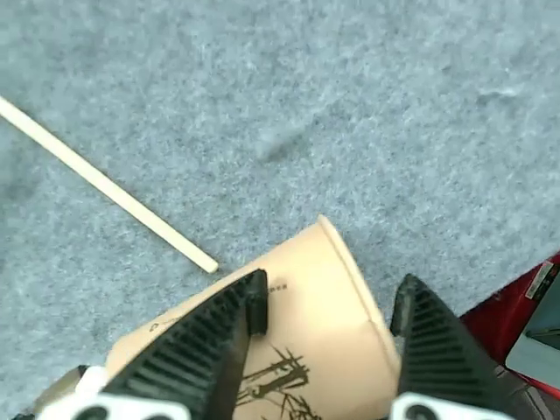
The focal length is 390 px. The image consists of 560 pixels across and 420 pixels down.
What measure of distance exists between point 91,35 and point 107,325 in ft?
0.383

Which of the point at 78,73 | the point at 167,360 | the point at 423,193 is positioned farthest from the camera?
the point at 423,193

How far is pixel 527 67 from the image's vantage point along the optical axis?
16.2 centimetres

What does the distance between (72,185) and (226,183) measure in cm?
6.0

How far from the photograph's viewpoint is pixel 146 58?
14.8 centimetres

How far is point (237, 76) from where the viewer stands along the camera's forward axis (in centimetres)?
15.2

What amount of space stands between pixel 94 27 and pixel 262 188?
0.085 metres

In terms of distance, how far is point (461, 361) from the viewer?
0.288ft

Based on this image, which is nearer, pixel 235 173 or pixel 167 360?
pixel 167 360

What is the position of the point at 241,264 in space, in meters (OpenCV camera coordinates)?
(-0.021, 0.023, 0.170)

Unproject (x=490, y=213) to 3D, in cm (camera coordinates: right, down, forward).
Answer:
(8.9, 0.1, 17.6)

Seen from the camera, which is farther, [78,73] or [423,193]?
[423,193]

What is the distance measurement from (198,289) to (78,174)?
0.218ft

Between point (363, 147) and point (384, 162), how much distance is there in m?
0.011

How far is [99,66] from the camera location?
14.8 cm

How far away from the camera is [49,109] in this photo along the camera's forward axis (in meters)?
0.149

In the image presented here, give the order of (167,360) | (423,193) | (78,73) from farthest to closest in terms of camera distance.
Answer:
(423,193) > (78,73) > (167,360)

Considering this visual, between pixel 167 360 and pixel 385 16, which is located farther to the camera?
pixel 385 16

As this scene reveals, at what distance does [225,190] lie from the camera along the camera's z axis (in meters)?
0.162

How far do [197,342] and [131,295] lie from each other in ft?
0.282

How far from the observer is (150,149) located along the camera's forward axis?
0.156m

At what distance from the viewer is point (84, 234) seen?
0.528 ft

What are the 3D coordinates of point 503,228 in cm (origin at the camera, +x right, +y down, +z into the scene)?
(9.6, 0.8, 17.9)
